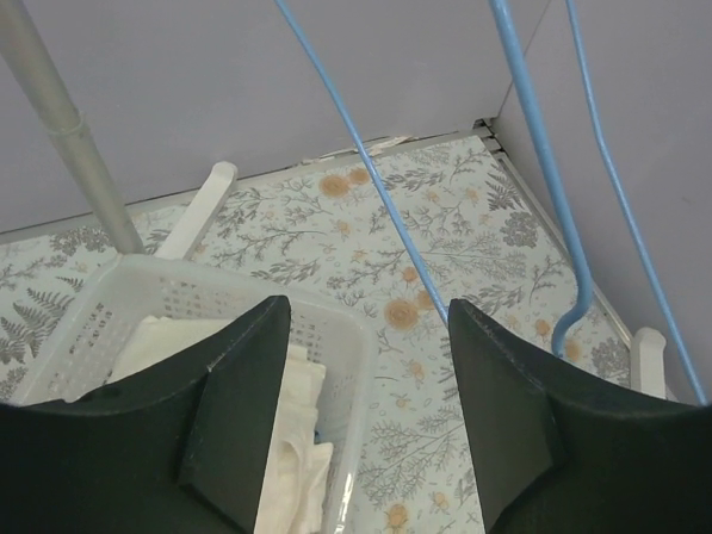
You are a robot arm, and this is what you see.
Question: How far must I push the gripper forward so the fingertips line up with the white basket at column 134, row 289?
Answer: ~16.9 centimeters

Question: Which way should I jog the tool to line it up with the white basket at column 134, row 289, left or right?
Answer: left

